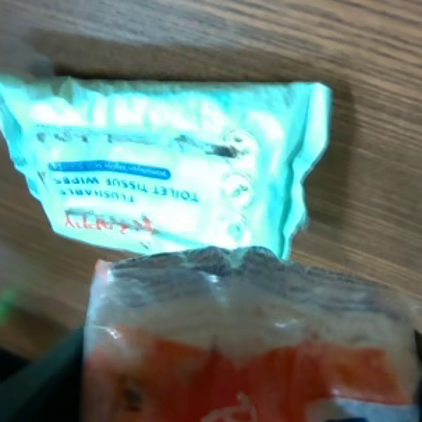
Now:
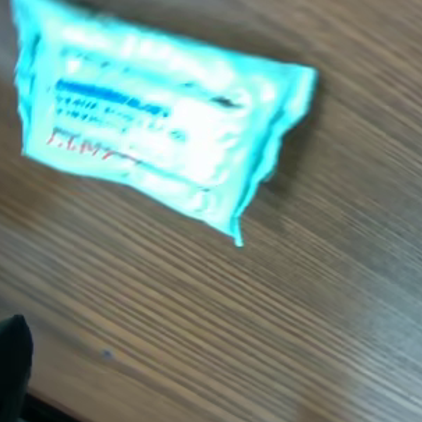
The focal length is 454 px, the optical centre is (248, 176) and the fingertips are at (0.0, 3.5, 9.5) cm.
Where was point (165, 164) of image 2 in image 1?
[182, 230]
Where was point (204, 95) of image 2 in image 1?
[199, 148]
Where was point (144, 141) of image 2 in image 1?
[154, 208]
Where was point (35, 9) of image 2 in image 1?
[2, 95]
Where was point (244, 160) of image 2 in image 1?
[266, 212]
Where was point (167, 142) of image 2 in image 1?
[178, 206]
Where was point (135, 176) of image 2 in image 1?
[156, 245]
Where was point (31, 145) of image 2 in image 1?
[55, 226]
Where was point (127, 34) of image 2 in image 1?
[94, 100]
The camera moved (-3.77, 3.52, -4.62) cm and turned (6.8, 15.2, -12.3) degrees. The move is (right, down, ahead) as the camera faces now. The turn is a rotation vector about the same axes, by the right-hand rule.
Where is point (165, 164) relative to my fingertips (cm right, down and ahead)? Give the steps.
Same point in image 1: (182, 230)
Lens distortion: small
Without the rotation = (182, 230) rotated by (-6.8, -15.2, 12.3) degrees = (31, 262)
Parallax in x = 31 − 165 = -134 px
Pixels from centre = 31 − 248 = -217 px
Depth = (focal length × move right − pixels from centre × move ahead) / parallax = (454 × (-3.77) − (-217) × (-4.62)) / (-134) = (-1711.58 − 1002.54) / (-134) = -2714.12 / (-134) = 20.3 cm
Right of the camera = (x − centre x) × depth / focal length = (165 − 248) × 20.3 / 454 = -3.7 cm
Down from the camera = (y − centre y) × depth / focal length = (164 − 176) × 20.3 / 454 = -0.5 cm
From the fingertips = (right, down, depth) − fingertips = (-3.7, -0.5, 20.3) − (0.0, 3.5, 9.5) = (-3.7, -4.0, 10.8) cm
Is that point where the fingertips would close? no
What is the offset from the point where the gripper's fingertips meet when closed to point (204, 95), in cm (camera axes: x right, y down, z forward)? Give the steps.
Same point in image 1: (199, 148)
Lens distortion: small
Without the rotation = (199, 148) rotated by (-6.8, -15.2, 12.3) degrees = (73, 178)
Parallax in x = 73 − 204 = -131 px
Pixels from centre = 73 − 248 = -175 px
Depth = (focal length × move right − pixels from centre × move ahead) / parallax = (454 × (-3.77) − (-175) × (-4.62)) / (-131) = (-1711.58 − 808.5) / (-131) = -2520.08 / (-131) = 19.2 cm
Right of the camera = (x − centre x) × depth / focal length = (204 − 248) × 19.2 / 454 = -1.9 cm
Down from the camera = (y − centre y) × depth / focal length = (95 − 176) × 19.2 / 454 = -3.4 cm
From the fingertips = (right, down, depth) − fingertips = (-1.9, -3.4, 19.2) − (0.0, 3.5, 9.5) = (-1.9, -6.9, 9.7) cm
Is that point where the fingertips would close? no
